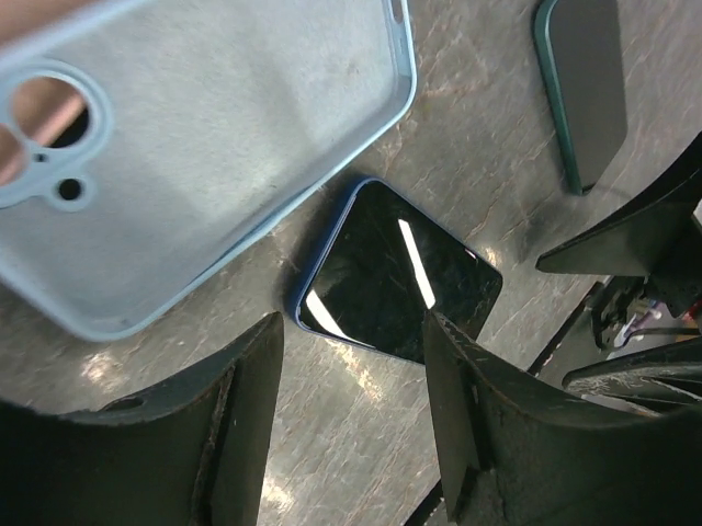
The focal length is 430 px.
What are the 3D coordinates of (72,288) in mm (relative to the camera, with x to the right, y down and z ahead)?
(-86, 7, 129)

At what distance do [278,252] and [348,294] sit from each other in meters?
0.036

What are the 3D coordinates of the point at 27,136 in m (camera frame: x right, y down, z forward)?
(-0.083, -0.032, 0.107)

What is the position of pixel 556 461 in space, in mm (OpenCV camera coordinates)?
(24, 23, 51)

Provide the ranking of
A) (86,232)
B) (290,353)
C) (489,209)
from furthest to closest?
(489,209)
(290,353)
(86,232)

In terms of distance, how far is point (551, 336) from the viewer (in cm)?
36.8

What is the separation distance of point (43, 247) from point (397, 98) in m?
0.141

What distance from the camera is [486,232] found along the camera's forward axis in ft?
0.849

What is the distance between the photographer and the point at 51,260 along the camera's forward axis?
0.405ft

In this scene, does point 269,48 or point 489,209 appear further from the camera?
point 489,209

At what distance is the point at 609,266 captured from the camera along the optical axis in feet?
0.936

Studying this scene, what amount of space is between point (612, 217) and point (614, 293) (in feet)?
0.574

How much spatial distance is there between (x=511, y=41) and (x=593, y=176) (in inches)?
5.51

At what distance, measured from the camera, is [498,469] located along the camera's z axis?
2.66 inches

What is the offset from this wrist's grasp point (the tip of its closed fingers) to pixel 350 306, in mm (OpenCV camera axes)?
(-1, 0, 40)

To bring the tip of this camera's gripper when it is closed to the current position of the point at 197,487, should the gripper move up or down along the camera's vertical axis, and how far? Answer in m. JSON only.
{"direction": "down", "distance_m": 0.019}

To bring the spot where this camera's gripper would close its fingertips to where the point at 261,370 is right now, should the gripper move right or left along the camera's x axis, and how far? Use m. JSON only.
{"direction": "left", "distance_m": 0.024}

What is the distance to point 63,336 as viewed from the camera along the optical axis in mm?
131

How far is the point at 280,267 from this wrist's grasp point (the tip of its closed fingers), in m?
0.042

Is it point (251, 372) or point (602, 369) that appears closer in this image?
point (251, 372)

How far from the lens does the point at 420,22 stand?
181 millimetres

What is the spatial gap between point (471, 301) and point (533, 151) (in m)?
0.103

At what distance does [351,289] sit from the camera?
0.614 feet

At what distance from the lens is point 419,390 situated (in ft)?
0.865

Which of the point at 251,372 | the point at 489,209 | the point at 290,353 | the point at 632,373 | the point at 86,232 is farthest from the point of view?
the point at 489,209

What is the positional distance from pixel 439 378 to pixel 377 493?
190 mm
